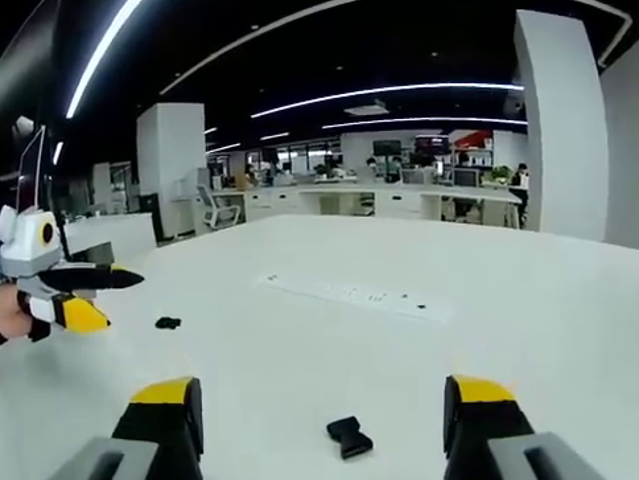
Q1. The spot at (302,199) — depth, in cm?
A1. around 270 centimeters

Q2. How distant is the spot at (433,191) from the flat white power strip at (358,295), in cm?
A2. around 207 centimeters

Q3. What's the depth to the spot at (478,148), in cm?
A3. around 432 centimeters

Q4. Report the depth value at the spot at (403,430). (in cm)
A4. around 15 centimeters

Q5. depth of the flat white power strip at (358,295)
(in cm)
A5. around 35 centimeters

Q6. Which is the closer of the two, the spot at (519,290) or the spot at (264,161)?
A6. the spot at (519,290)

